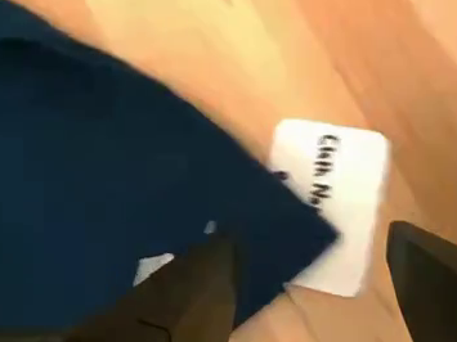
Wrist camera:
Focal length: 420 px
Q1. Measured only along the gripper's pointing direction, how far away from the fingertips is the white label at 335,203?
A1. 0.7 inches

